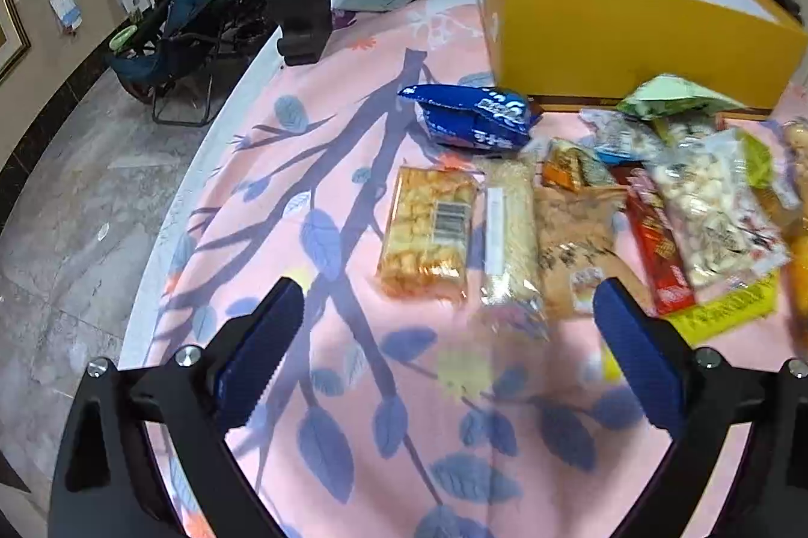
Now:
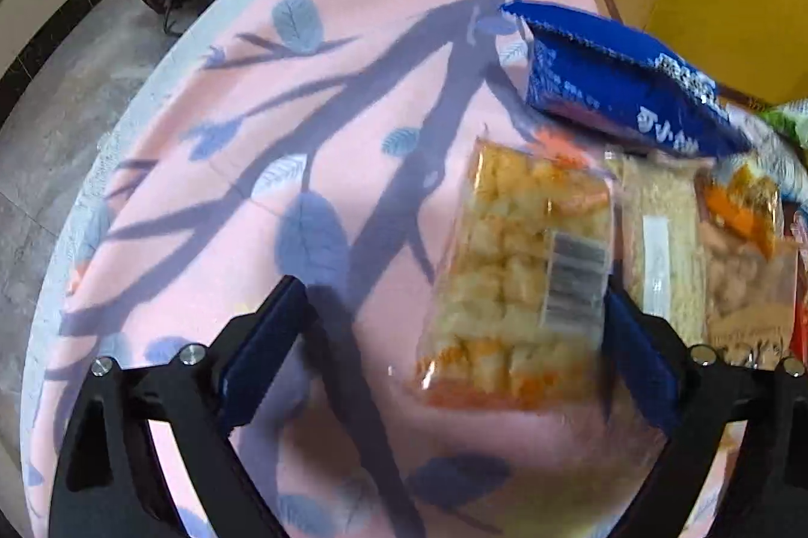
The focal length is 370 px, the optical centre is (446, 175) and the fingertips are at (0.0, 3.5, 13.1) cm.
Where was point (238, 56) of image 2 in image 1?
[258, 140]
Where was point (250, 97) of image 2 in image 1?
[271, 163]
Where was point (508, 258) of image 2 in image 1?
[416, 217]
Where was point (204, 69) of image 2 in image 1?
[238, 150]
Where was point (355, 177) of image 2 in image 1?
[339, 197]
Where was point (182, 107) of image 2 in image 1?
[229, 173]
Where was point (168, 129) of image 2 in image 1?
[223, 187]
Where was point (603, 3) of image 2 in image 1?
[491, 58]
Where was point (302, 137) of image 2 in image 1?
[306, 182]
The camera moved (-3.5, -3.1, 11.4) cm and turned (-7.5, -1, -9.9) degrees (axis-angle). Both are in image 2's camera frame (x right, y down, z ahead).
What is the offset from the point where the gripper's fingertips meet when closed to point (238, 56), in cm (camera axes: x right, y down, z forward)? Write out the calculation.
Match in image 1: (258, 140)
Lens distortion: too large to triangulate
Estimated depth ≈ 16.3 cm
Right of the camera ≈ -10.8 cm
Down from the camera ≈ -6.2 cm
From the fingertips = (right, down, depth) - fingertips = (-10.8, -6.2, 16.3) - (0.0, 3.5, 13.1) = (-10.8, -9.7, 3.2) cm
Would closing now pinch that exact spot? no
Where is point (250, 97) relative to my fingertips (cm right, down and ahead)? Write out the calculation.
Match in image 1: (271, 163)
Lens distortion: noticeable, but triangulation still works here
Without the rotation = (271, 163) rotated by (7.5, 1, 9.9) degrees = (285, 85)
Shift in x = 285 - 250 = 35 px
Pixels from centre = 285 - 446 = -161 px
Depth = (focal length · move right - pixels from centre · move ahead) / shift = (370 · (-3.5) - (-161) · 11.4) / 35 = (-1295 - (-1835.4)) / 35 = 540.4 / 35 = 15.4 cm
Right of the camera ≈ -9.2 cm
Down from the camera ≈ -3.7 cm
From the fingertips = (right, down, depth) - fingertips = (-9.2, -3.7, 15.4) - (0.0, 3.5, 13.1) = (-9.2, -7.2, 2.3) cm
Would closing now pinch that exact spot? no
